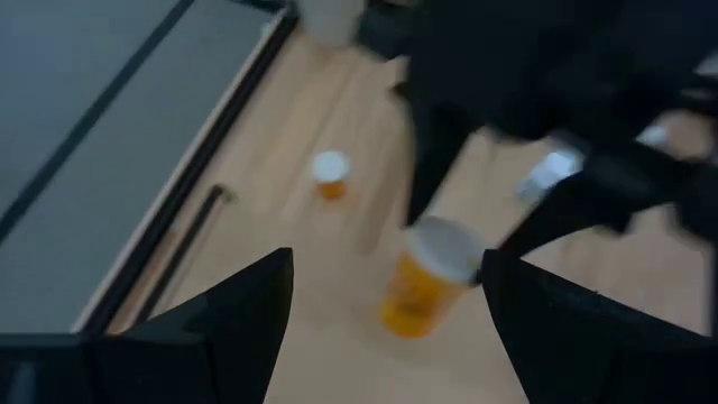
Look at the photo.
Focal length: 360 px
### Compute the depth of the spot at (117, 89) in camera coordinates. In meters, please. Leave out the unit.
1.571

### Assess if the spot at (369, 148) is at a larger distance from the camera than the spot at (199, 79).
no

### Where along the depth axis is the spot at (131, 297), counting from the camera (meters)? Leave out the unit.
0.461

